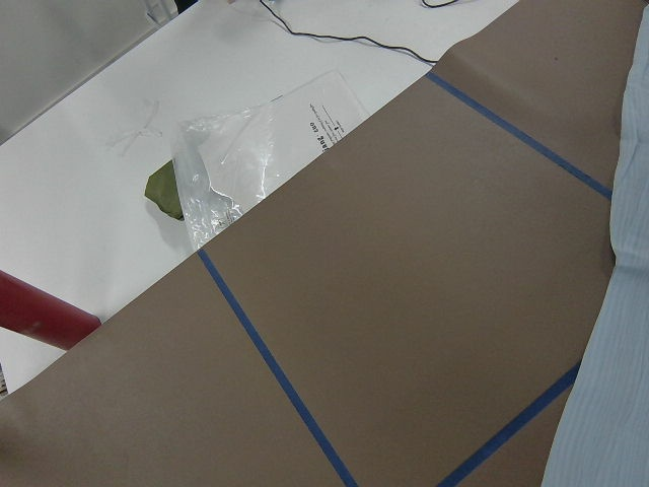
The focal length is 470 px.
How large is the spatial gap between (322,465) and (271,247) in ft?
0.869

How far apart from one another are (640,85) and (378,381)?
46.8cm

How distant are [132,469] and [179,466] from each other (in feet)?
0.194

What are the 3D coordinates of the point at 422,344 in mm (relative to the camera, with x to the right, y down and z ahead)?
(102, 103, 496)

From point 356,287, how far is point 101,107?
0.783 meters

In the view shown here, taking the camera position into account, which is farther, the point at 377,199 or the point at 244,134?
the point at 244,134

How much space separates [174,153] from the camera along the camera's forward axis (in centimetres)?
81.5

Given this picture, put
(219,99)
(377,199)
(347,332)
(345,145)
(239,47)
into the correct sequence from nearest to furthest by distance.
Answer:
(347,332) → (377,199) → (345,145) → (219,99) → (239,47)

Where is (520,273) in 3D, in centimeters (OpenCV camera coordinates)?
(20.8, 2.9, 50.1)

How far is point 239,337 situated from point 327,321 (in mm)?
108

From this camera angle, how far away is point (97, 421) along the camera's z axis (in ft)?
1.837

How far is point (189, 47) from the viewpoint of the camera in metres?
1.031

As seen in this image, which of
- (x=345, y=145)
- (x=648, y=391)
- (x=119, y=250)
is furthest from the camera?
(x=119, y=250)

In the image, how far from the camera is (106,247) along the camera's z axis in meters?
0.823

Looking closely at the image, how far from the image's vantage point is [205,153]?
2.644 ft

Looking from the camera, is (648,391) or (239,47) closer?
(648,391)

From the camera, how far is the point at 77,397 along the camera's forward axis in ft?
1.913

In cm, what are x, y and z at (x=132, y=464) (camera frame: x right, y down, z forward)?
(-21.5, 24.3, 52.4)

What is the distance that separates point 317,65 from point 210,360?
595 mm

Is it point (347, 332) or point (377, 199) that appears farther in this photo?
point (377, 199)

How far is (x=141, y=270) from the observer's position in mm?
777

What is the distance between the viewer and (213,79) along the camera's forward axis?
957 millimetres

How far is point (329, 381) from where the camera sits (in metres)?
0.505
